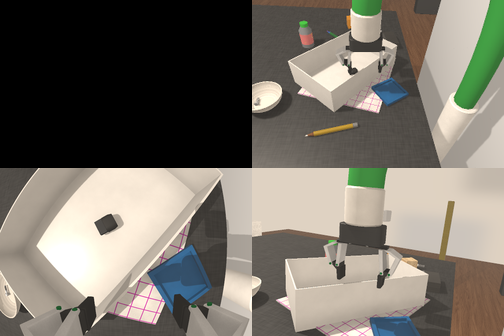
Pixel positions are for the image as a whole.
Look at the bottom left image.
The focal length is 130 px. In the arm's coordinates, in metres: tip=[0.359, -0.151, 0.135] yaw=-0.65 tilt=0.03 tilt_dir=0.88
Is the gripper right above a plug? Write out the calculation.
Plug: at (106, 224)
Where the gripper would land: (133, 282)
Gap right in the picture ≈ -0.038 m
Gap up in the picture ≈ 0.093 m
Picture right, in the arm's axes = (cos(yaw), sin(yaw)) = (cos(-0.65), sin(-0.65)) = (0.796, -0.605)
Picture up, in the arm's axes = (-sin(yaw), cos(yaw)) = (0.605, 0.796)
Move = gap right × picture right + gap up × picture up = -0.038 × (0.796, -0.605) + 0.093 × (0.605, 0.796) = (0.026, 0.097) m
Target = tip + move = (0.359, -0.151) + (0.026, 0.097) = (0.385, -0.054) m
Length of the move = √(0.026² + 0.097²) = 0.100 m
Lined up (within 0.02 m)? 0.100 ≥ 0.02, so no
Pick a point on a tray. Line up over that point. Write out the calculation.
Tray: at (181, 277)
Where the gripper would land: (133, 282)
Gap right in the picture ≈ 0.081 m
Gap up in the picture ≈ 0.005 m
Picture right, in the arm's axes = (cos(yaw), sin(yaw)) = (cos(-0.65), sin(-0.65)) = (0.796, -0.605)
Picture up, in the arm's axes = (-sin(yaw), cos(yaw)) = (0.605, 0.796)
Move = gap right × picture right + gap up × picture up = 0.081 × (0.796, -0.605) + 0.005 × (0.605, 0.796) = (0.068, -0.045) m
Target = tip + move = (0.359, -0.151) + (0.068, -0.045) = (0.427, -0.196) m
Length of the move = √(0.068² + (-0.045)²) = 0.082 m
Lined up already (within 0.02 m)? 0.082 ≥ 0.02, so no
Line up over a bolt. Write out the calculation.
Bolt: at (6, 293)
Where the gripper would land: (133, 282)
Gap right in the picture ≈ -0.314 m
Gap up in the picture ≈ -0.043 m
Picture right, in the arm's axes = (cos(yaw), sin(yaw)) = (cos(-0.65), sin(-0.65)) = (0.796, -0.605)
Picture up, in the arm's axes = (-sin(yaw), cos(yaw)) = (0.605, 0.796)
Move = gap right × picture right + gap up × picture up = -0.314 × (0.796, -0.605) + (-0.043) × (0.605, 0.796) = (-0.276, 0.156) m
Target = tip + move = (0.359, -0.151) + (-0.276, 0.156) = (0.083, 0.005) m
Length of the move = √((-0.276)² + 0.156²) = 0.317 m
Lined up already (within 0.02 m)? 0.317 ≥ 0.02, so no
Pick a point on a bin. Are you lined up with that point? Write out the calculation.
Bin: at (68, 241)
Where the gripper would land: (133, 282)
Gap right in the picture ≈ -0.111 m
Gap up in the picture ≈ 0.071 m
Picture right, in the arm's axes = (cos(yaw), sin(yaw)) = (cos(-0.65), sin(-0.65)) = (0.796, -0.605)
Picture up, in the arm's axes = (-sin(yaw), cos(yaw)) = (0.605, 0.796)
Move = gap right × picture right + gap up × picture up = -0.111 × (0.796, -0.605) + 0.071 × (0.605, 0.796) = (-0.045, 0.124) m
Target = tip + move = (0.359, -0.151) + (-0.045, 0.124) = (0.314, -0.027) m
Length of the move = √((-0.045)² + 0.124²) = 0.132 m
Lined up (within 0.02 m)? 0.132 ≥ 0.02, so no
